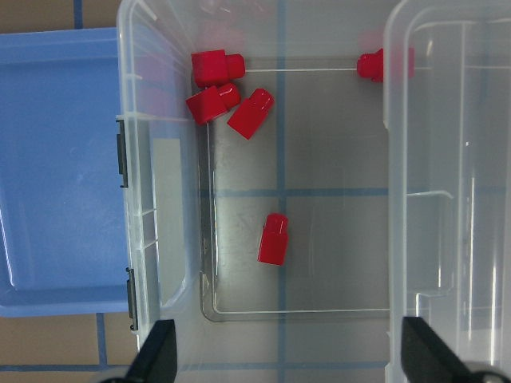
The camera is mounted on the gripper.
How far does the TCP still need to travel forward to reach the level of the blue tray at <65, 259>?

Roughly 30.3 centimeters ahead of the tips.

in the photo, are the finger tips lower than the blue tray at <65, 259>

Yes.

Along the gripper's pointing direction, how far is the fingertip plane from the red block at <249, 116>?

About 26.5 centimeters, forward only.

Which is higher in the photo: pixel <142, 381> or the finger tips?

In the photo, the finger tips appear higher than pixel <142, 381>.

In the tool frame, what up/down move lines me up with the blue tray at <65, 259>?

For the arm to point straight at the blue tray at <65, 259>, its up/down shift in the gripper frame is 6.2 centimeters down.

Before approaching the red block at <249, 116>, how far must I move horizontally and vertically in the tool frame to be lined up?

Shift 2.4 centimeters to the left and 11.4 centimeters up.

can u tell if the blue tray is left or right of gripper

It's left for the blue tray.

